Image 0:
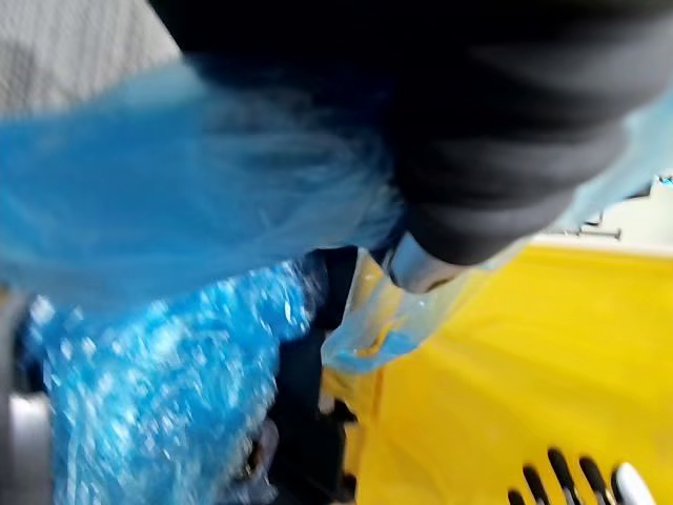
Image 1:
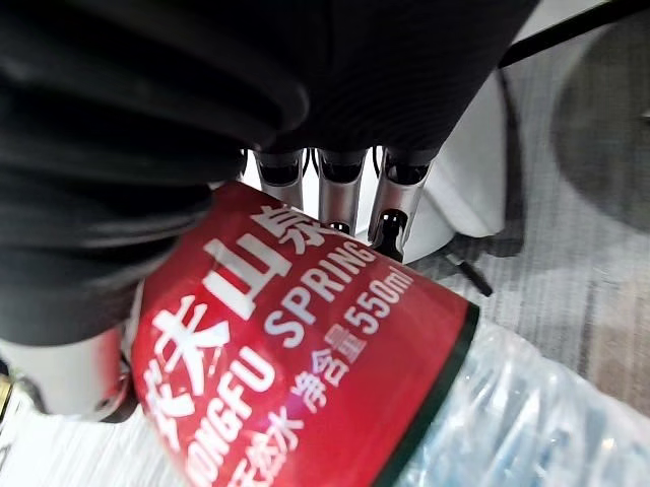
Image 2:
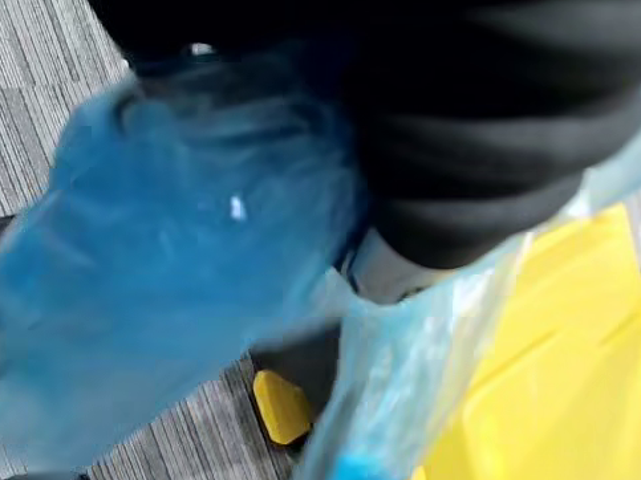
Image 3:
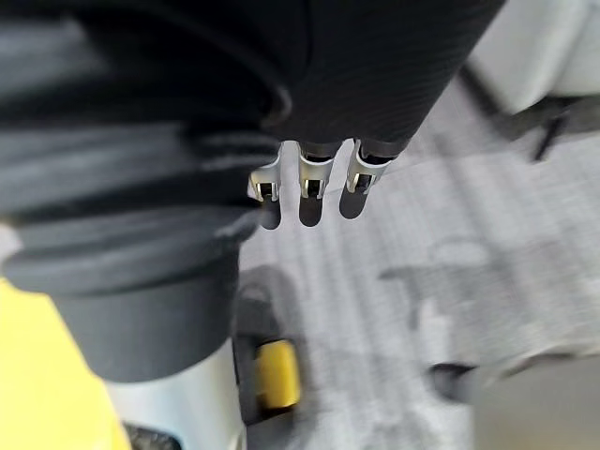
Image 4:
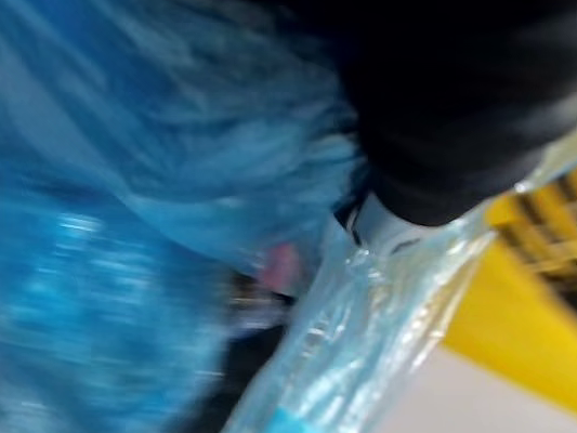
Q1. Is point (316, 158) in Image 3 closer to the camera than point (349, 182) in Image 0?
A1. No.

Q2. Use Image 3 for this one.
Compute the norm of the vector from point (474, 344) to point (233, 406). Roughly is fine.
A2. 551 mm.

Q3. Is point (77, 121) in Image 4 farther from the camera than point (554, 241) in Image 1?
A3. No.

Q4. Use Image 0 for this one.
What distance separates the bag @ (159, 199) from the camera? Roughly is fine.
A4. 87 mm.

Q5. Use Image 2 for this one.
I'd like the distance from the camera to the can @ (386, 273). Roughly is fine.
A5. 88 mm.

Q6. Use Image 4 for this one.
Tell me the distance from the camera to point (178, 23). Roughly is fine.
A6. 86 mm.

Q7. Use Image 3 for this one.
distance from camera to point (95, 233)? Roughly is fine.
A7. 47 mm.

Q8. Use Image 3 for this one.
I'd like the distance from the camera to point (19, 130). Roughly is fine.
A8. 39 mm.

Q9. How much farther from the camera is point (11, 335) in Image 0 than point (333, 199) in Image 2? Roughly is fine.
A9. 82 mm.

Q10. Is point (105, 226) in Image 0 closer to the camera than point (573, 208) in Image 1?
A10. Yes.

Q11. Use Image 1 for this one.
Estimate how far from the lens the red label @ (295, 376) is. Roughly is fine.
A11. 63 mm.

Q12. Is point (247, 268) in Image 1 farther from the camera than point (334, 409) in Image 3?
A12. No.

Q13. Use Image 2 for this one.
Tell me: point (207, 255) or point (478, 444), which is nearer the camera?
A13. Point (207, 255).

